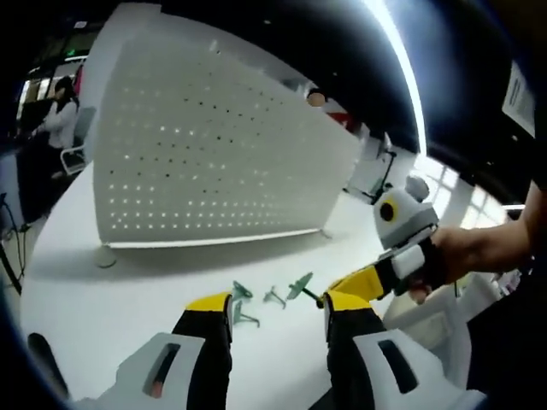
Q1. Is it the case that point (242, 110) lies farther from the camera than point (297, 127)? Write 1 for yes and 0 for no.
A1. 0

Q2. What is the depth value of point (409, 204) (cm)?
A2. 16.0

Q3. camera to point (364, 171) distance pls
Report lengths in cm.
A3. 451.9

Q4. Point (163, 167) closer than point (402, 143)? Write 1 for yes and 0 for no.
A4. 1

